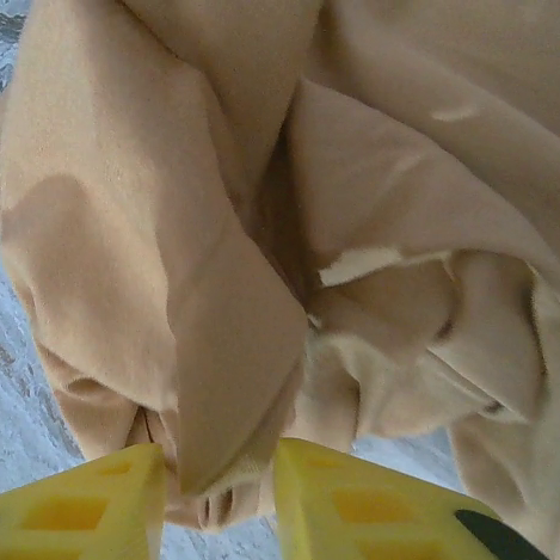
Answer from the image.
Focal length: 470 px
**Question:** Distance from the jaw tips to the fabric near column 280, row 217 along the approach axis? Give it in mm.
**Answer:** ~32 millimeters

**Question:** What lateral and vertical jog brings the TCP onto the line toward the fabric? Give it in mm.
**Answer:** right: 14 millimeters, then up: 41 millimeters

